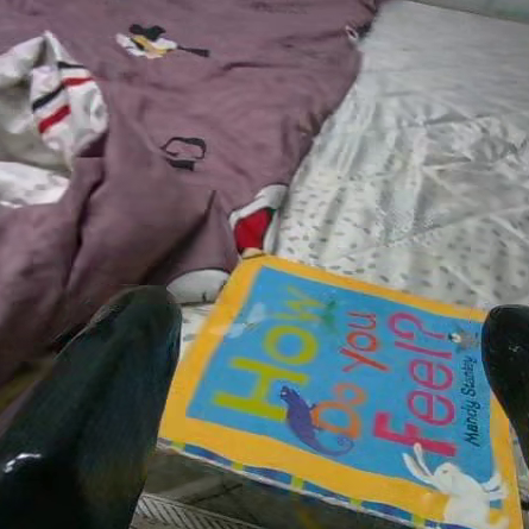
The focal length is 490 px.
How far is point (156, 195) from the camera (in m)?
0.30
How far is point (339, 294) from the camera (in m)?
0.34
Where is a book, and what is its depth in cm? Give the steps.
Pixel: (335, 389)
Edges: (194, 341), (510, 439)
Span in the image = sqrt((510 - 194)**2 + (439 - 341)**2) = 331 px
Actual span ~ 18.6 cm
Depth = focal length * actual span / span in the image = 490 * 18.6 / 331 = 27.5 cm
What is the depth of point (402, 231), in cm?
42.8
